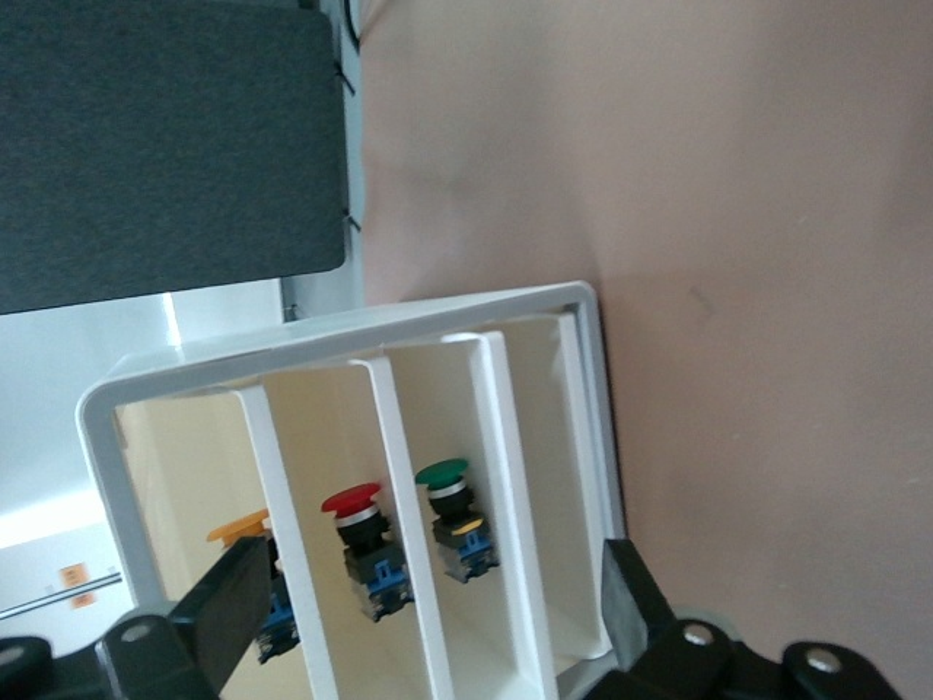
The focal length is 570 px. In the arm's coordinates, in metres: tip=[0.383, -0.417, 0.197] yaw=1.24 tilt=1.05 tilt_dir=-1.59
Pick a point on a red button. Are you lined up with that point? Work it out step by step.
Red button: pixel (350, 503)
Going straight down, the gripper lands at: (819, 402)
Error right in the image ~ -0.167 m
Error up in the image ~ -0.085 m
Image right, in the arm's axes = (cos(yaw), sin(yaw)) = (cos(1.24), sin(1.24)) = (0.325, 0.946)
Image up, in the arm's axes = (-sin(yaw), cos(yaw)) = (-0.946, 0.325)
Move = error right * image right + error up * image up = -0.167 * (0.325, 0.946) + (-0.085) * (-0.946, 0.325) = (0.026, -0.186) m
Target = tip + move = (0.383, -0.417) + (0.026, -0.186) = (0.409, -0.603) m
Length of the move = sqrt(0.026**2 + (-0.186)**2) = 0.188 m
Lined up (within 0.02 m)? 0.188 >= 0.02, so no
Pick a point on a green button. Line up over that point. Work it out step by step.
Green button: pixel (442, 474)
Going straight down, the gripper lands at: (819, 402)
Error right in the image ~ -0.174 m
Error up in the image ~ -0.091 m
Image right, in the arm's axes = (cos(yaw), sin(yaw)) = (cos(1.24), sin(1.24)) = (0.325, 0.946)
Image up, in the arm's axes = (-sin(yaw), cos(yaw)) = (-0.946, 0.325)
Move = error right * image right + error up * image up = -0.174 * (0.325, 0.946) + (-0.091) * (-0.946, 0.325) = (0.030, -0.194) m
Target = tip + move = (0.383, -0.417) + (0.030, -0.194) = (0.413, -0.611) m
Length of the move = sqrt(0.030**2 + (-0.194)**2) = 0.196 m
Lined up to begin with (within 0.02 m)? 0.196 >= 0.02, so no
